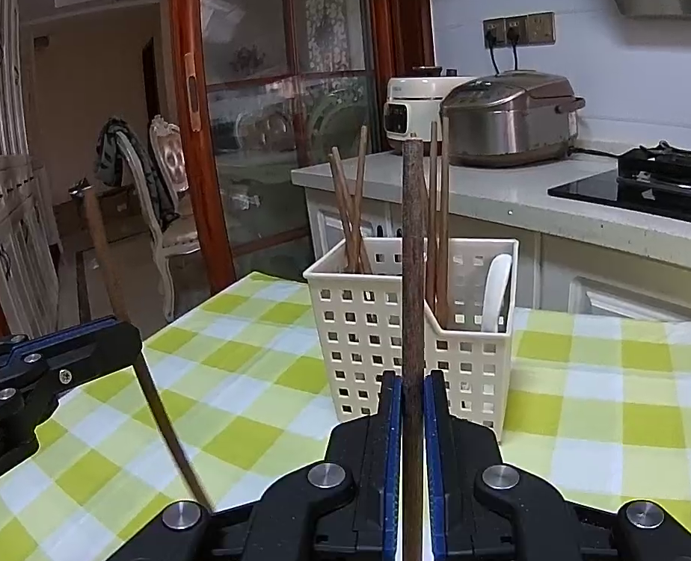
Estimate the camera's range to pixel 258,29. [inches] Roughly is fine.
around 49 in

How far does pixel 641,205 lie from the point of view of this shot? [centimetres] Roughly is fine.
around 57 cm

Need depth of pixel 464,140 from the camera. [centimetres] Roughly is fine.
around 96 cm

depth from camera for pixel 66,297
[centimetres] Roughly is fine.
around 312 cm

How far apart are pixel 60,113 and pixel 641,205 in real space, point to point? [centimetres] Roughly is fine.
around 560 cm

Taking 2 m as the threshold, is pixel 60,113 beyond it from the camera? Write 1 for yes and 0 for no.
1

